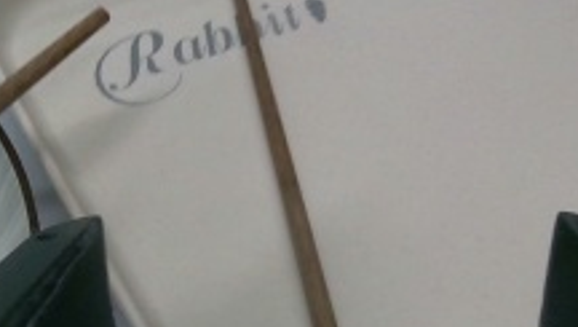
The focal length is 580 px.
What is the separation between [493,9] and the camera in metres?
0.26

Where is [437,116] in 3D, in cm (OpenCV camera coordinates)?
(5.4, -1.7, 21.7)

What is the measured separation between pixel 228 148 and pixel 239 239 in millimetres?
34

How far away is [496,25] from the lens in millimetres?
259

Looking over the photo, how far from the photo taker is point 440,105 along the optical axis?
8.71 inches

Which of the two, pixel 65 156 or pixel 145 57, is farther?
pixel 145 57

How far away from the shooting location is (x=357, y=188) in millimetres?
190

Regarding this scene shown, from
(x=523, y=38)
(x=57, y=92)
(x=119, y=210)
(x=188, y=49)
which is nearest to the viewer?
(x=119, y=210)

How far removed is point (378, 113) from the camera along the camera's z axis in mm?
212

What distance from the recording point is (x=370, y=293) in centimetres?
16.8

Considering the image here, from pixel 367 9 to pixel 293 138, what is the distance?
80 millimetres

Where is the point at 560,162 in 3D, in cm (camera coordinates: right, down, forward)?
(9.9, 0.0, 21.6)

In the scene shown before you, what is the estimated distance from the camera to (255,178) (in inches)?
7.26

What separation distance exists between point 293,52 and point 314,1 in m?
0.03

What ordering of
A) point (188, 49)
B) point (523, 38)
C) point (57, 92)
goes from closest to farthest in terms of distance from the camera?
point (57, 92) < point (188, 49) < point (523, 38)

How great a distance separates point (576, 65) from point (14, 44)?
222 mm

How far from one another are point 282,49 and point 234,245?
0.09m

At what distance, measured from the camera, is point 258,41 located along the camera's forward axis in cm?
22.0

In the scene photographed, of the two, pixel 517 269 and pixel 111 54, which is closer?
pixel 517 269

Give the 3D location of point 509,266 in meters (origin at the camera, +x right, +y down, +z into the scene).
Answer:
(0.070, 0.033, 0.184)

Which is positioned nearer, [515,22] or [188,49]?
[188,49]

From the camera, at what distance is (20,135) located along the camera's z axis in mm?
176

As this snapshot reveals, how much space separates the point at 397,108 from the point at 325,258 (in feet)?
0.23
